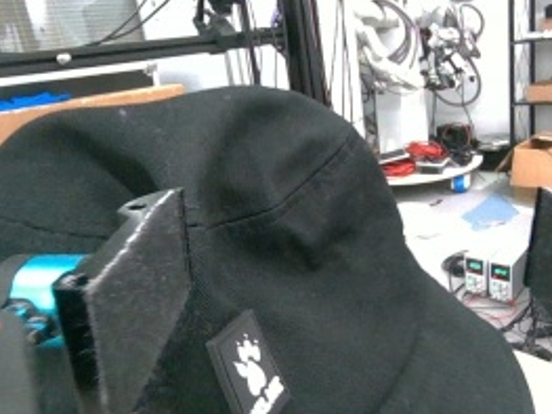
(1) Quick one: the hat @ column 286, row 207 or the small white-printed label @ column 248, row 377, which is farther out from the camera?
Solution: Looks like the hat.
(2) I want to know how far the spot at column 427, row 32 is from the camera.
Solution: Depth: 298.0 centimetres.
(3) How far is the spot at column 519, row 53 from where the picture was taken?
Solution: Looks like 296.0 centimetres.
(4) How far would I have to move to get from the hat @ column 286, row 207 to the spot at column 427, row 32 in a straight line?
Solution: ~320.6 centimetres
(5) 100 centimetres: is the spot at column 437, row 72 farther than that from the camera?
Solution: yes
